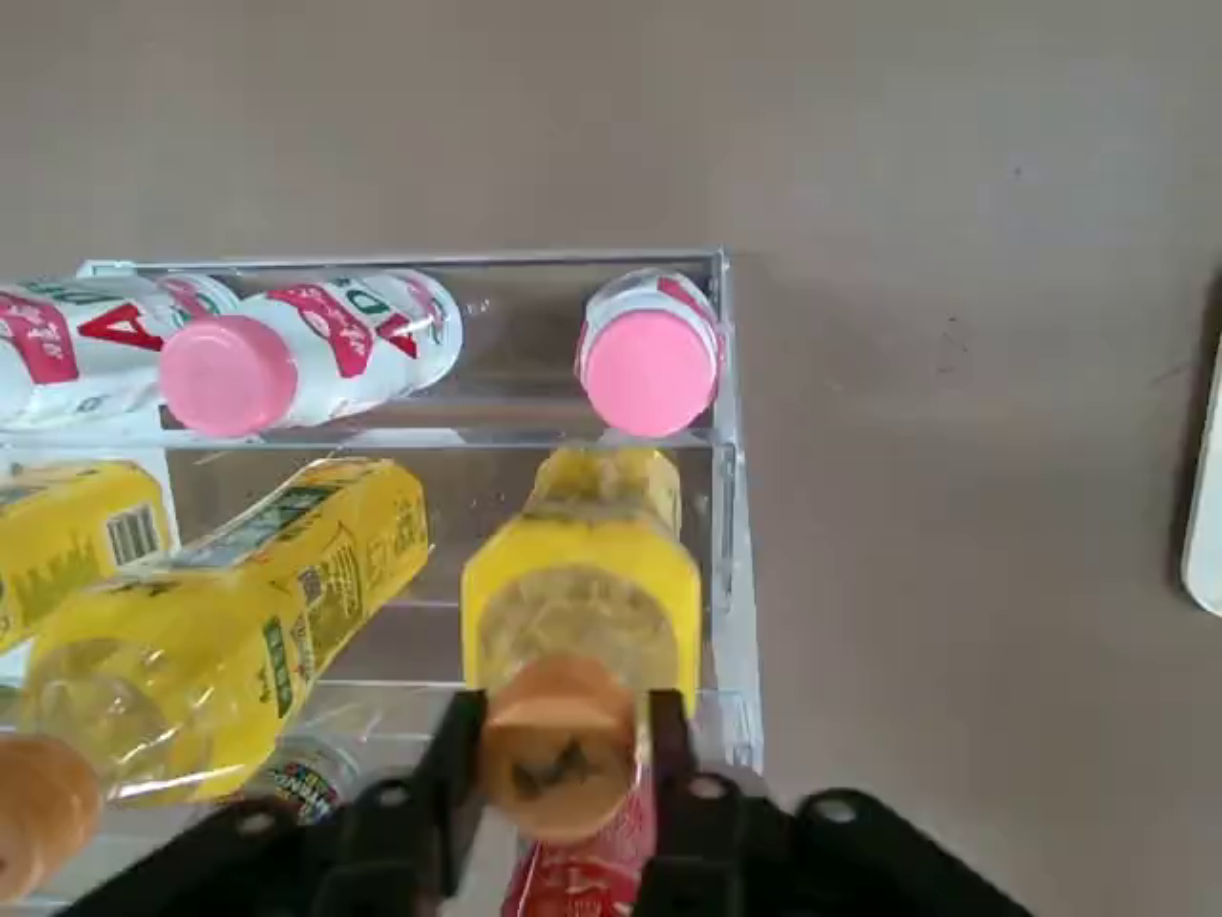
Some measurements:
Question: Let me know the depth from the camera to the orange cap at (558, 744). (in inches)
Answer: I'd estimate 5.2 inches.

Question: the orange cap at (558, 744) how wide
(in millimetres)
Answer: The orange cap at (558, 744): about 27 millimetres.

